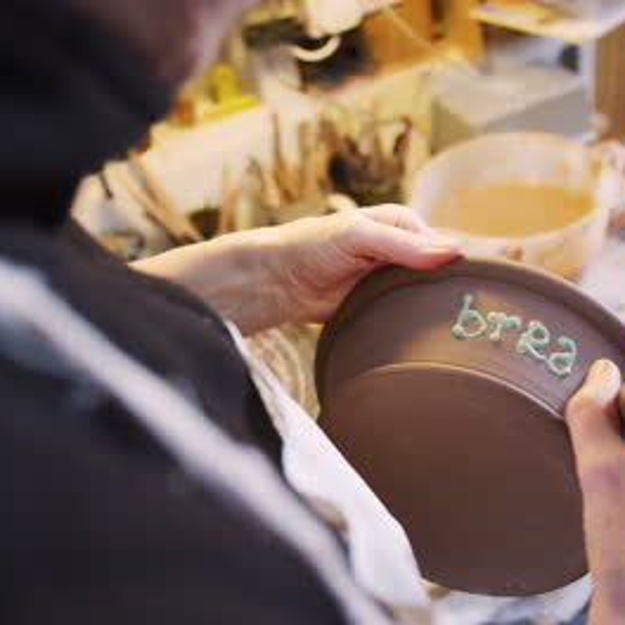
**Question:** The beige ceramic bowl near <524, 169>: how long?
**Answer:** about 0.172 m

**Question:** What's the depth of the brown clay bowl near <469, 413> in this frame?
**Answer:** about 0.499 m

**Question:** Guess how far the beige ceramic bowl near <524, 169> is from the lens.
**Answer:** about 0.801 m

